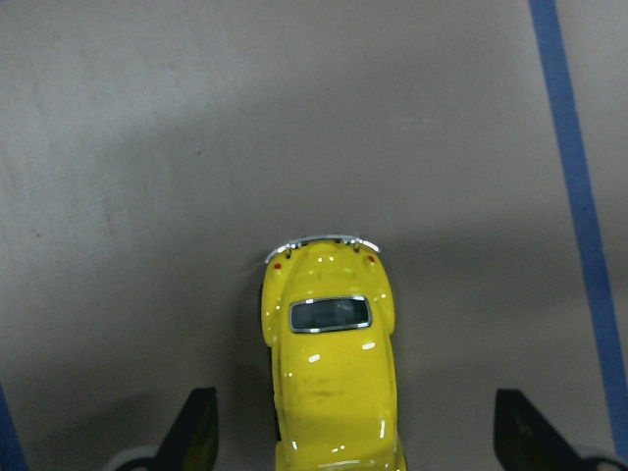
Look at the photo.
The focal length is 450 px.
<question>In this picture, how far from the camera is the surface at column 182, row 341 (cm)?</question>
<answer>about 17.4 cm</answer>
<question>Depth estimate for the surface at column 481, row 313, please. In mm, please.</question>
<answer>about 177 mm</answer>
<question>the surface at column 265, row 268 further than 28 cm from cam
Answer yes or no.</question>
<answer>no</answer>
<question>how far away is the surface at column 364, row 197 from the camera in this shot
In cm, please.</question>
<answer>about 17.1 cm</answer>
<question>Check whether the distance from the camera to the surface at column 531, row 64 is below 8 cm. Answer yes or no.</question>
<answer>no</answer>
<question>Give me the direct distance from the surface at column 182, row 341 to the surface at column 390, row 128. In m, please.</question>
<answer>about 0.113 m</answer>
